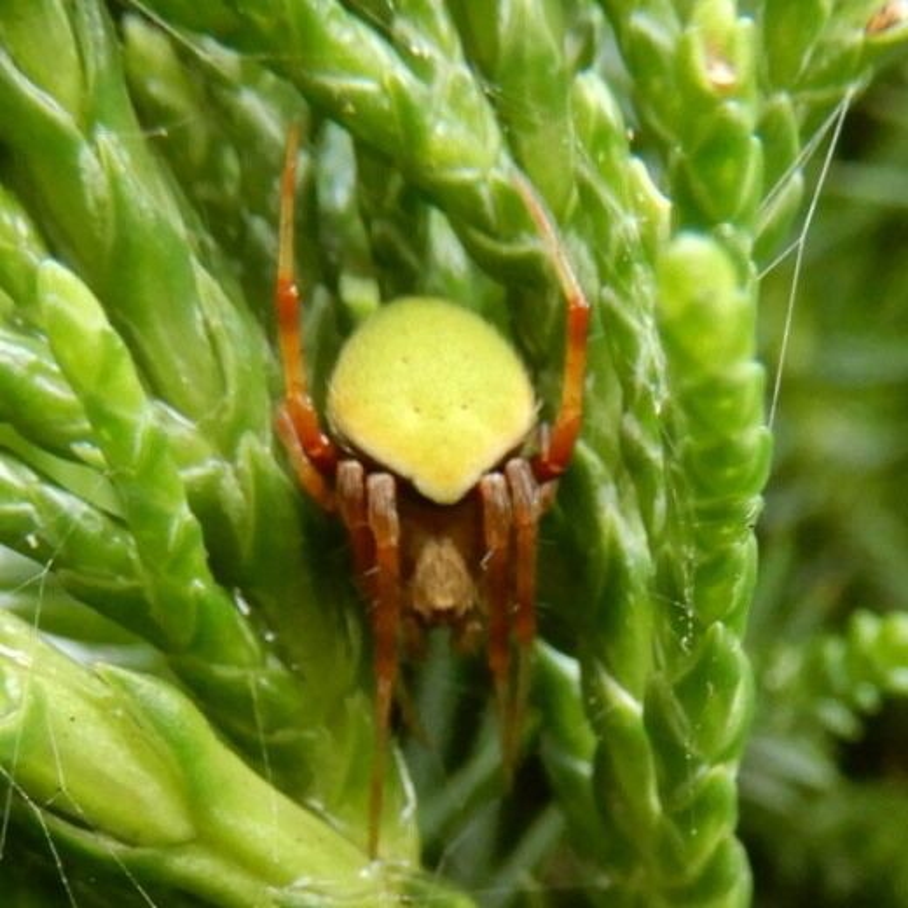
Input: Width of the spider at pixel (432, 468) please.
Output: 0.5 centimeters
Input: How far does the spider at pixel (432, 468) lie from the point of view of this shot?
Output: 4.5 centimeters
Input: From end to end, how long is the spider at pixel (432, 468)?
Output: 1.3 centimeters
